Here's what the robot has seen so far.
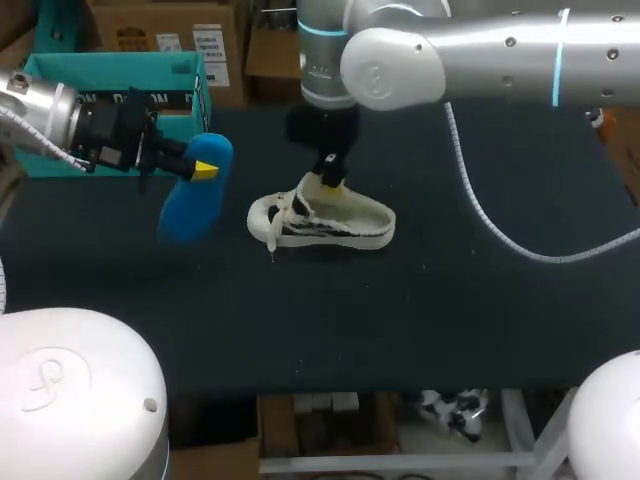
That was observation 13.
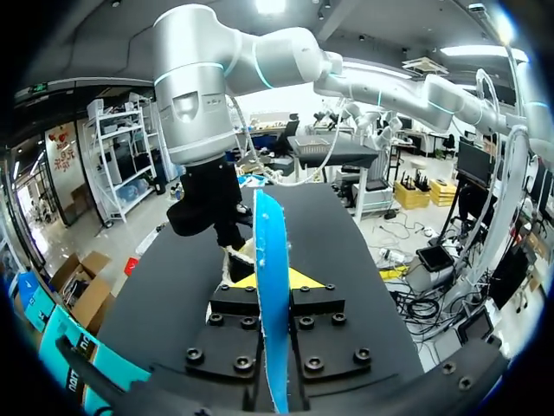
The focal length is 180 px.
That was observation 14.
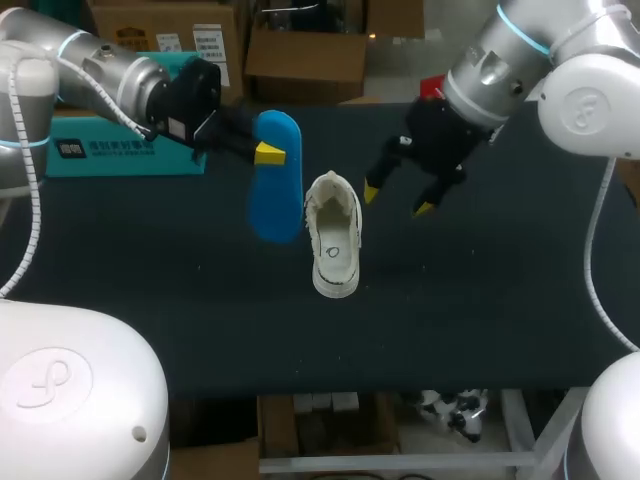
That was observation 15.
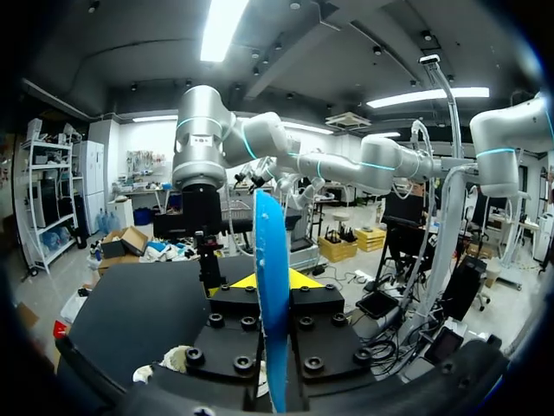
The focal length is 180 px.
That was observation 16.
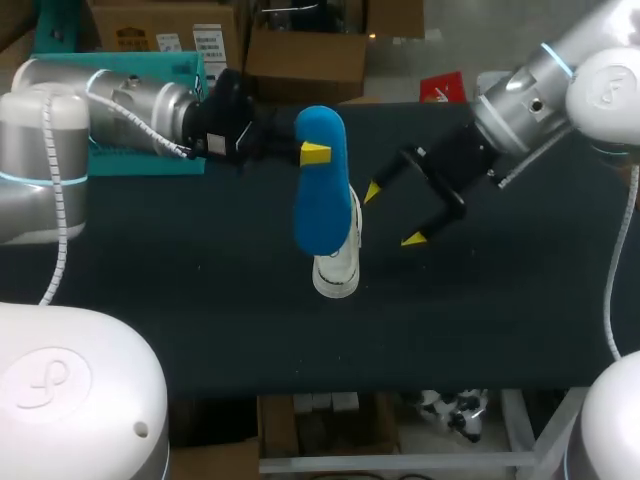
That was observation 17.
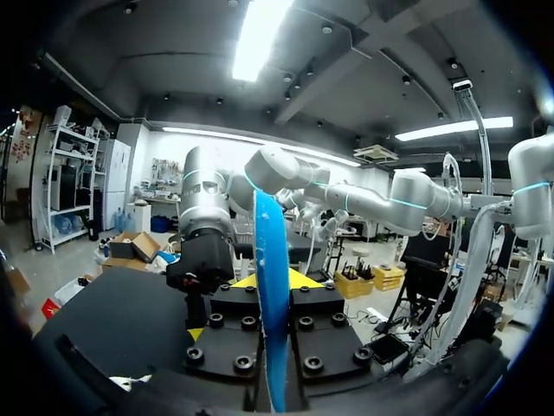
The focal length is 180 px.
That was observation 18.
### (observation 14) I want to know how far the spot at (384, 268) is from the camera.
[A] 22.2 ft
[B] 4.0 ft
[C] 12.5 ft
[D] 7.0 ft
B

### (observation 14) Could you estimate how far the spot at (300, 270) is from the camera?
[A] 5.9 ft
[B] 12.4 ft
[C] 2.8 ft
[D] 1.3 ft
D

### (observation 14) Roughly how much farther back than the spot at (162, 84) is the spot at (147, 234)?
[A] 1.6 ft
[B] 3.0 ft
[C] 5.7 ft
C

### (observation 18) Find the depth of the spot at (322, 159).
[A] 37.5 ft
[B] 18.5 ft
B

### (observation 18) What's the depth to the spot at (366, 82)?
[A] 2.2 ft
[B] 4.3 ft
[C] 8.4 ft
C

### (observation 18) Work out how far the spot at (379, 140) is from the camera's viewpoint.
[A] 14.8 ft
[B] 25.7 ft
A

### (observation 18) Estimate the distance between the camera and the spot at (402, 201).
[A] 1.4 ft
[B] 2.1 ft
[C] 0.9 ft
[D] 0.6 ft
A

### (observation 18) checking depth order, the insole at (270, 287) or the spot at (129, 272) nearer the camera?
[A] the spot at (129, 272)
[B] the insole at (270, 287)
B

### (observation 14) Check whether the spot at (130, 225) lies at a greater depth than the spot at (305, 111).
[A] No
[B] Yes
A

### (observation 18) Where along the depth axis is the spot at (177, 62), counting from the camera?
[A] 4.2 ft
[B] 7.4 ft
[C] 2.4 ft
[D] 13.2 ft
B

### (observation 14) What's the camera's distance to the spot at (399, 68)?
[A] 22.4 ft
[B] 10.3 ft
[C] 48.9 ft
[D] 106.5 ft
B

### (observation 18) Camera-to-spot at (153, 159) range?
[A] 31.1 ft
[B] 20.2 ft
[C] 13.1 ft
C

